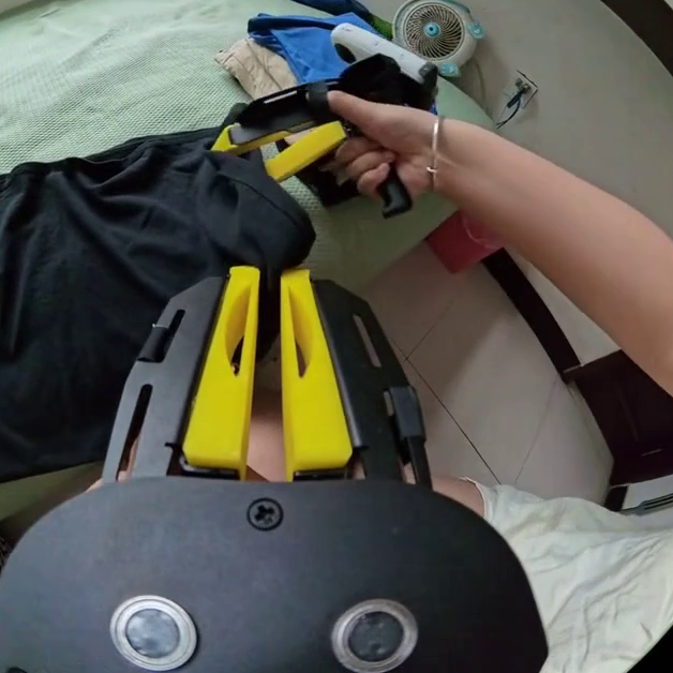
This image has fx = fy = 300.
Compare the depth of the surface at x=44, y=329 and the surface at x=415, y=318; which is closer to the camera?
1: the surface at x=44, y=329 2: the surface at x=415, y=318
1
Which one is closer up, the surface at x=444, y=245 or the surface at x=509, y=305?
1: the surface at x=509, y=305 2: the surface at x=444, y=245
2
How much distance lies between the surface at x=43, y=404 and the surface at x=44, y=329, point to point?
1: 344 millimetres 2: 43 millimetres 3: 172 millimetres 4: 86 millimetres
4
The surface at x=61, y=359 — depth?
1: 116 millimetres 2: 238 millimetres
2
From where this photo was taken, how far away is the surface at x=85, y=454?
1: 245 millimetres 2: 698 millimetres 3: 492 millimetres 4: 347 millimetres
1
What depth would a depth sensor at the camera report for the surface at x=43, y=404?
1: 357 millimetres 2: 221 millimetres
2
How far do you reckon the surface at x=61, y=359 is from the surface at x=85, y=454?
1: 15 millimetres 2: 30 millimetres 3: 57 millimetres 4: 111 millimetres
4
